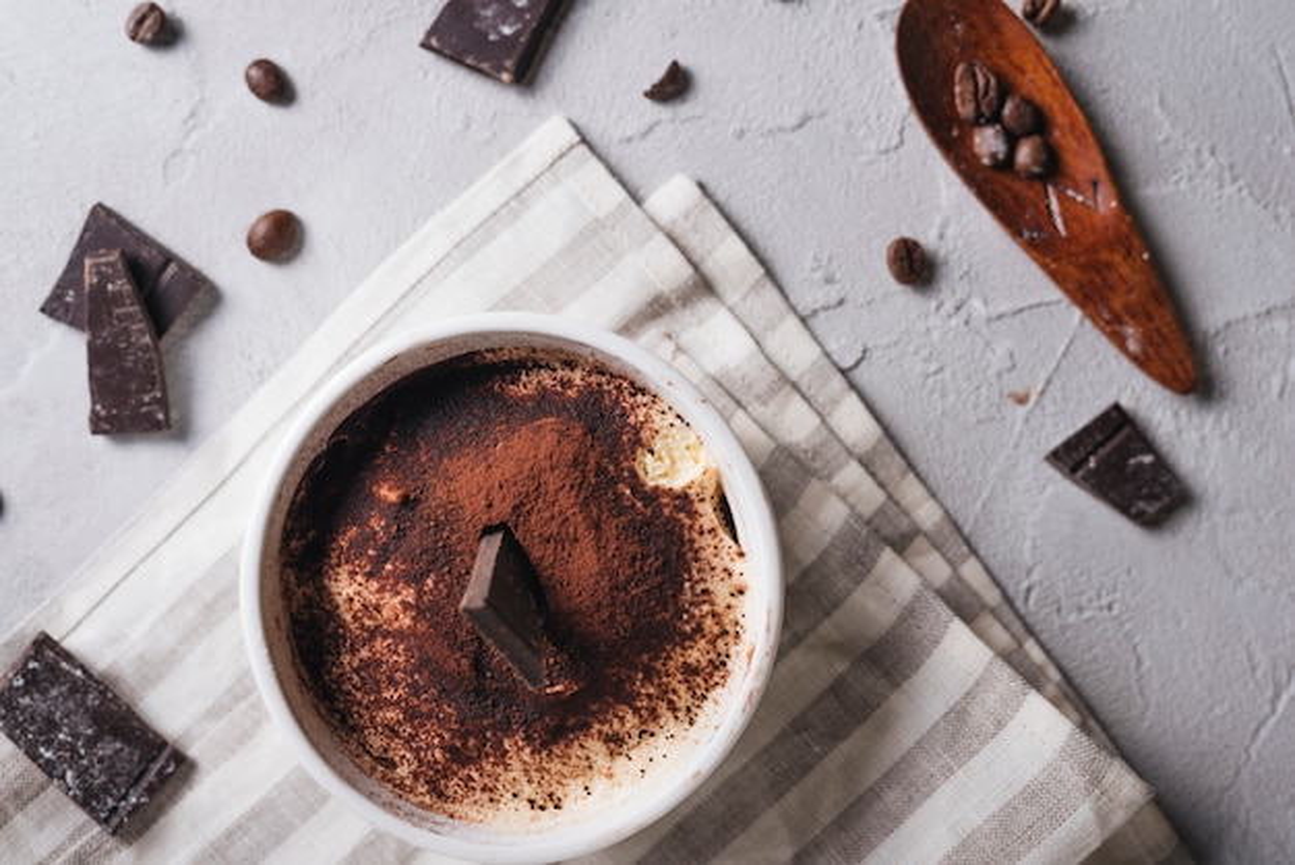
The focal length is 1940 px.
Question: Need to know how long the broken chocolate square located at column 121, row 352 is before moving on.
Answer: Roughly 1.4 inches at its longest.

Question: Give me the direct distance from the bowl rim located at column 737, row 495 to the broken chocolate square located at column 121, row 352.
Answer: Just about 5.4 inches.

Question: distance from camera to the bowl rim?
Answer: Close to 12.3 inches.

Question: Planning a pinch grasp on the bowl rim: how wide is it?
Answer: Approximately 3.5 inches.

Question: Tell me how wide the broken chocolate square located at column 121, row 352 is.
Answer: Just about 0.5 inches.

